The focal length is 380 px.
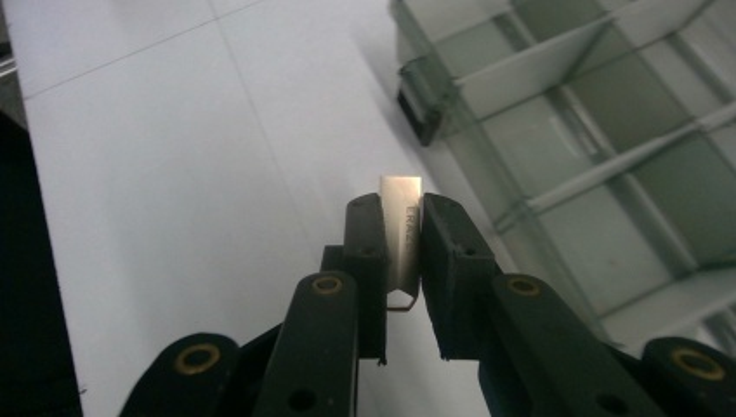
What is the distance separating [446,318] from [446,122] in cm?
8.9

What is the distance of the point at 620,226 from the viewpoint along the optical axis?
0.152 metres

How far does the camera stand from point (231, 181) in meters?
0.171

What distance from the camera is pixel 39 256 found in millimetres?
172

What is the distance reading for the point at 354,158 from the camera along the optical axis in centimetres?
16.9

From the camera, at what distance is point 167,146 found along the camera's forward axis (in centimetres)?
17.8

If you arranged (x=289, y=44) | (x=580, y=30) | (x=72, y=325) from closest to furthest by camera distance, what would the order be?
(x=580, y=30) < (x=72, y=325) < (x=289, y=44)

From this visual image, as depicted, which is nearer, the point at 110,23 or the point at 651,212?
the point at 651,212

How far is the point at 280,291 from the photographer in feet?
0.512

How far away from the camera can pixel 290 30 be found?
0.191 meters

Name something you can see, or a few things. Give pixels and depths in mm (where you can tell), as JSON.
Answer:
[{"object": "clear compartment box", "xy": [606, 174]}, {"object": "small white eraser", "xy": [401, 223], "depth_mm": 96}, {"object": "white table", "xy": [172, 174], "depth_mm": 174}]

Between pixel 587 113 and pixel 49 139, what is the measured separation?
0.253m

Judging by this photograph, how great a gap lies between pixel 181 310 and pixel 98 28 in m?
0.159

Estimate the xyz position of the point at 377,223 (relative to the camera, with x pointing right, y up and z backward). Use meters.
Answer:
(0.003, -0.003, -0.090)

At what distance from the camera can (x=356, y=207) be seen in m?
0.099

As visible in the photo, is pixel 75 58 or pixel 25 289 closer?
pixel 25 289

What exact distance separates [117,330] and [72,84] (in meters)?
0.129

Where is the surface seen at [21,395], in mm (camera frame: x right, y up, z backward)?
(-142, -77, -155)
